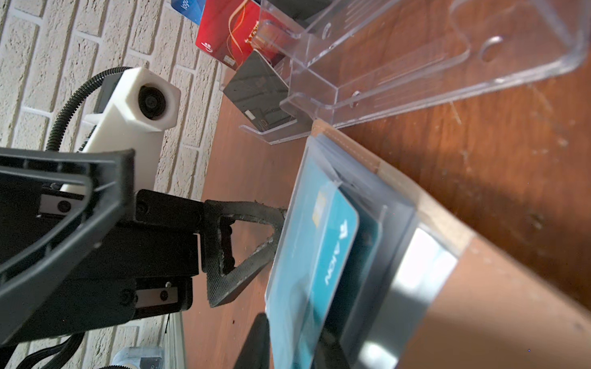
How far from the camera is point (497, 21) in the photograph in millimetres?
79

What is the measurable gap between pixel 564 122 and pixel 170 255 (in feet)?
0.61

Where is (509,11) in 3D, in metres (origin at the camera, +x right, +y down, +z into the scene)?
(0.061, -0.047, 0.077)

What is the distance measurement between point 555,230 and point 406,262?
0.03m

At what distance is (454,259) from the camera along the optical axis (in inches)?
2.78

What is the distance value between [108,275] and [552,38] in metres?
0.19

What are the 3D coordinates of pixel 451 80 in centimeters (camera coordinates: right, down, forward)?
(5.1, -3.2, 8.9)

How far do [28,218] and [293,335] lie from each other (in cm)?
10.8

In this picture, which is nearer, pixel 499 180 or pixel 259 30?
pixel 499 180

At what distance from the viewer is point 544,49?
0.222ft

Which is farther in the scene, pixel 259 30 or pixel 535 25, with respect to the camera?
pixel 259 30

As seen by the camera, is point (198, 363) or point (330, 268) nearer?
point (330, 268)

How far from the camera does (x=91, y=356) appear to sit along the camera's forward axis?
1.890 ft

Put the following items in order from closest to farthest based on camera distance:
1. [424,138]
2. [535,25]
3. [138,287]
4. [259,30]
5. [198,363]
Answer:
[535,25]
[424,138]
[259,30]
[138,287]
[198,363]

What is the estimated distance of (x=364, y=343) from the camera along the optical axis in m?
0.09

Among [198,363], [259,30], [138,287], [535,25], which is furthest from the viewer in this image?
[198,363]

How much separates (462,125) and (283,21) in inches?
3.90

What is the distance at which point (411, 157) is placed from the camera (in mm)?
101

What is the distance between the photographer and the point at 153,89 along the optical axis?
0.563 ft

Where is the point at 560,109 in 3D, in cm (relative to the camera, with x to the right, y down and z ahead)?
(6.2, -1.7, 6.5)

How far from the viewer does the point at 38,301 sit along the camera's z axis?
3.43 inches

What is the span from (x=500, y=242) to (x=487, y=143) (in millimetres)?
26

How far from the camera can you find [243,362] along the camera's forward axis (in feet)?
0.23
